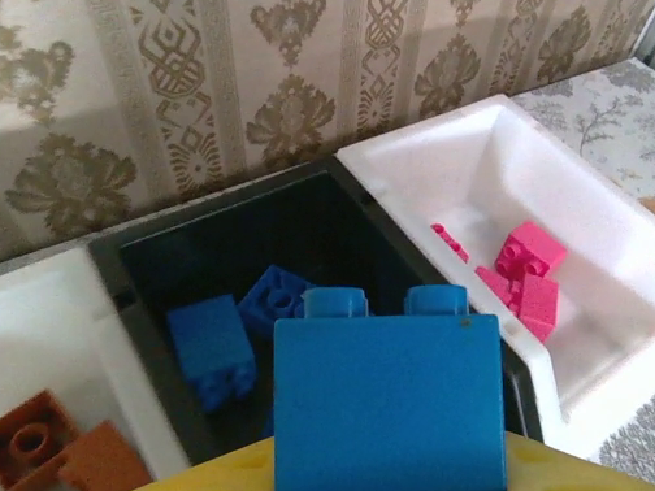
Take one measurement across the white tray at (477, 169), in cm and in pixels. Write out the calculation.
Physical span ≈ 18.4 cm
Opposite edges: (449, 112), (654, 393)
Span in the image = √((654 - 449)² + (393 - 112)²) = 348 px
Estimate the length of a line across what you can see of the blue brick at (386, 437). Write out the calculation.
Physical span ≈ 3.0 cm
Opposite edges: (277, 438), (503, 436)
Span in the image = √((503 - 277)² + (438 - 436)²) = 226 px
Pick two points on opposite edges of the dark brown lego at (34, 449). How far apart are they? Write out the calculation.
Physical span ≈ 3.5 cm
Opposite edges: (10, 412), (55, 482)
Span in the image = √((55 - 10)² + (482 - 412)²) = 83 px
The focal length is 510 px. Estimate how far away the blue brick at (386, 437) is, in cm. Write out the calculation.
Distance from the camera = focal length · physical span / span in the image = 510 · 3.0 / 226 = 6.8 cm
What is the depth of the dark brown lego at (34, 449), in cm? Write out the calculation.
Distance from the camera = focal length · physical span / span in the image = 510 · 3.5 / 83 = 21.5 cm
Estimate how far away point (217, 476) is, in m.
0.076
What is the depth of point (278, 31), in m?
0.298
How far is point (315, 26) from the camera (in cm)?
30.9
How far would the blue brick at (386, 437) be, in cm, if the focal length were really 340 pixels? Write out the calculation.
Distance from the camera = focal length · physical span / span in the image = 340 · 3.0 / 226 = 4.5 cm
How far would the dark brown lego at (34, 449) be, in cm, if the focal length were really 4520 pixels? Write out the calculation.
Distance from the camera = focal length · physical span / span in the image = 4520 · 3.5 / 83 = 190.6 cm
